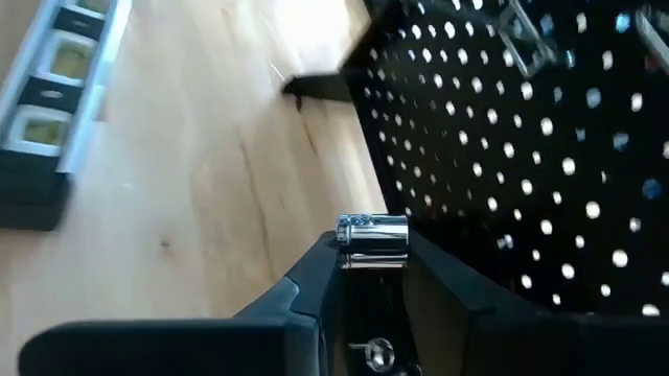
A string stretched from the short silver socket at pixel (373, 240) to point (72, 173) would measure 18.9 centimetres.
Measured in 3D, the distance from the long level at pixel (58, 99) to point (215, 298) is 15.4 centimetres.
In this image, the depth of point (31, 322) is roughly 16.6 centimetres.
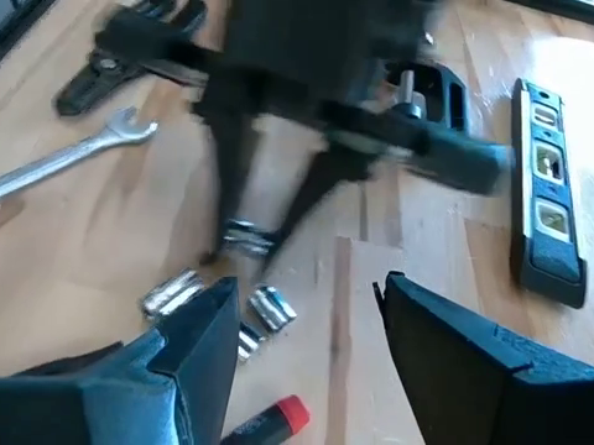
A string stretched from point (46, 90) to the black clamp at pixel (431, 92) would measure 26.9 centimetres.
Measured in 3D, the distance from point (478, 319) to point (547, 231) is 21.8 centimetres.
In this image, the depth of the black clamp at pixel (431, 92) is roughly 30.6 centimetres.
